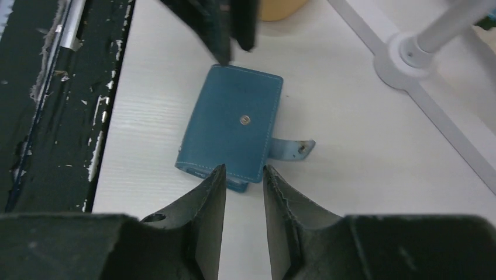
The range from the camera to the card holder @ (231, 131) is 23 cm.
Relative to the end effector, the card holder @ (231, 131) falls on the left.
